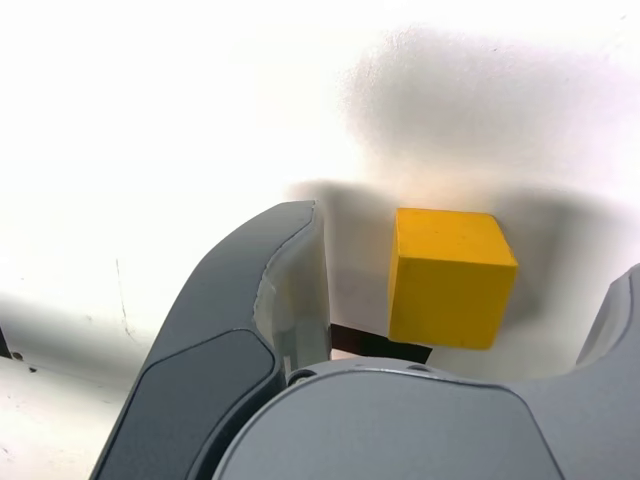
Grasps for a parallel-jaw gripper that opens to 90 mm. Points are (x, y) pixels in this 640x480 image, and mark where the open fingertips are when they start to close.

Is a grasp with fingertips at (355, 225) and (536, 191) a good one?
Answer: Yes

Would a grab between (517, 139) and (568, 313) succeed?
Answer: No

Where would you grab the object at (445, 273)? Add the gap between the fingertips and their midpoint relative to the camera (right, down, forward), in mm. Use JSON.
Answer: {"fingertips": [[361, 259], [524, 264]], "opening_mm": 68, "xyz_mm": [53, 9, 167]}

